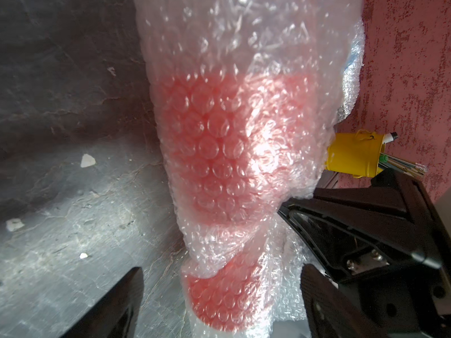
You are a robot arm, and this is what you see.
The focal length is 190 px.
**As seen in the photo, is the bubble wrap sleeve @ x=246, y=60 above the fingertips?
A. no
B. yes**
B. yes

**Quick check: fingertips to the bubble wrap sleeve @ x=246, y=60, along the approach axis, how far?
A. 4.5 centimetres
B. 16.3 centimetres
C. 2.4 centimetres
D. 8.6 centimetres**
C. 2.4 centimetres

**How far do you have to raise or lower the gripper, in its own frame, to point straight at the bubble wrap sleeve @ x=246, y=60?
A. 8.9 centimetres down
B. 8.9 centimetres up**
B. 8.9 centimetres up

